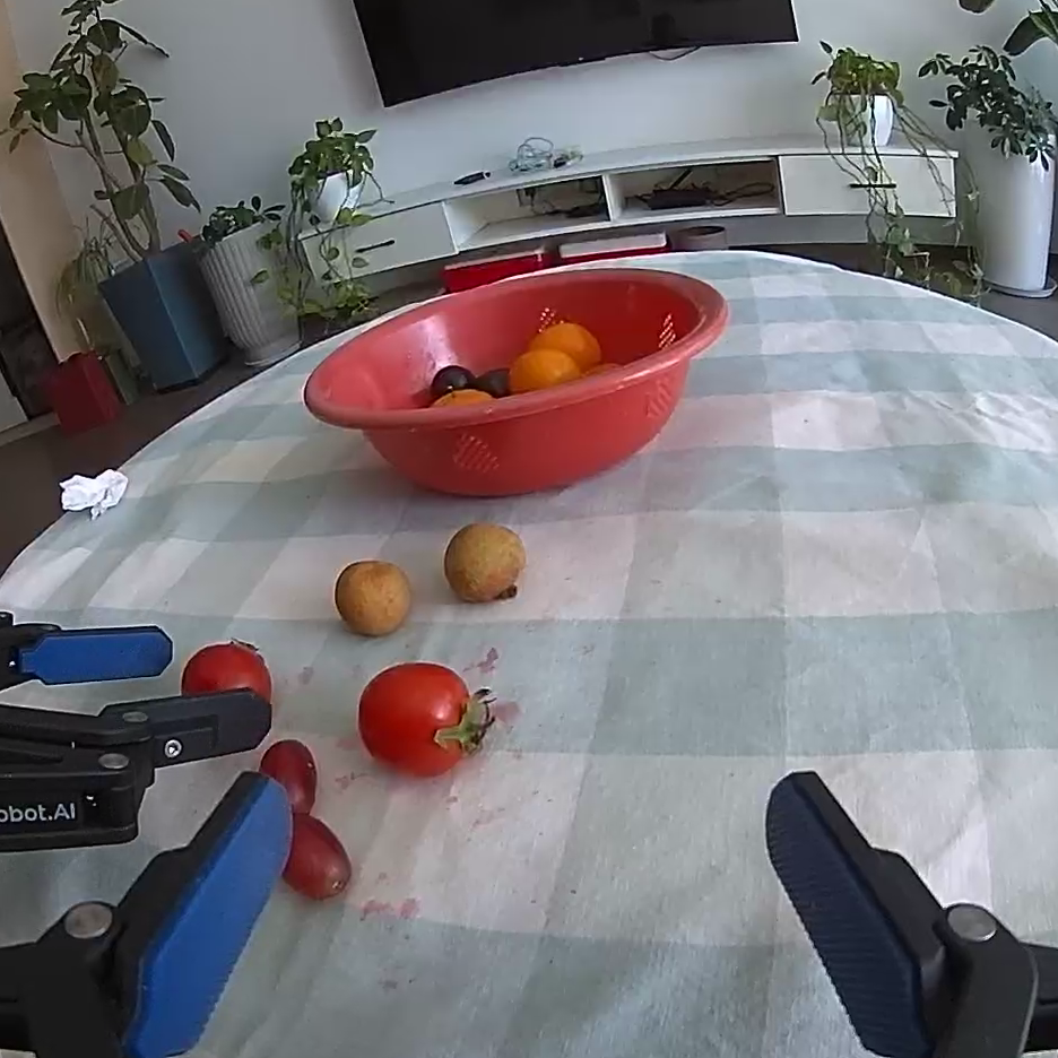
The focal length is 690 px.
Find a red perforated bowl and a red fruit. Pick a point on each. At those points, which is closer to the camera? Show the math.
Red perforated bowl: pixel (650, 321), depth ~ 33.8 cm
Red fruit: pixel (424, 719), depth ~ 17.9 cm
Compare the depths: 17.9 < 33.8
Closer: red fruit
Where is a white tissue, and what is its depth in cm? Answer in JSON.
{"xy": [98, 495], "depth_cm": 39.2}
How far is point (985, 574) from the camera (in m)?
0.196
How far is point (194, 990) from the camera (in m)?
0.069
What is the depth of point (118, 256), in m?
2.248
